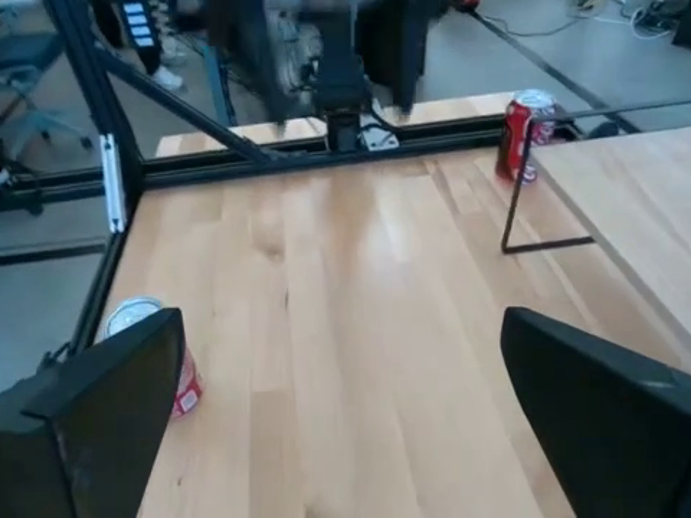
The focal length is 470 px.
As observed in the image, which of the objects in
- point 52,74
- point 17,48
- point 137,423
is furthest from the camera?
point 52,74

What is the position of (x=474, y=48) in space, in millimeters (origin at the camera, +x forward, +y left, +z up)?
(3338, -882, 1458)

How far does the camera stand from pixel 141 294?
0.584 m

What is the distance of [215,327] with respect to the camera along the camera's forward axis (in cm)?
54.0

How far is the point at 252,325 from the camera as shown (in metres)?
0.537

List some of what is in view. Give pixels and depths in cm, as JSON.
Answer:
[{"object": "shelf", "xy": [668, 194], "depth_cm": 44.5}, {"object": "table", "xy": [344, 346], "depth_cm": 51.2}]

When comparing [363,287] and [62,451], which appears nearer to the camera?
[62,451]

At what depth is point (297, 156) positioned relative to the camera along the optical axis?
0.776 m

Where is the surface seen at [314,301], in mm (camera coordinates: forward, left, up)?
(563, 38, -51)

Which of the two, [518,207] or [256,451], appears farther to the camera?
[518,207]

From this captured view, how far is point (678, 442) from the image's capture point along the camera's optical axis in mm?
69

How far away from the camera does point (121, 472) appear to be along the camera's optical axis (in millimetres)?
74

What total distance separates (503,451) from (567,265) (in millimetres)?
264

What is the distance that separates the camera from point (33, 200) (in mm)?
750

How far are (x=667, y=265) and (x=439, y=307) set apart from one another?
225 mm

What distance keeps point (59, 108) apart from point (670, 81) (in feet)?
11.641

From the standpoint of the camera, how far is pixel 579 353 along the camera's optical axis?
8.8 centimetres

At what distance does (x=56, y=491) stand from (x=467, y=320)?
509mm
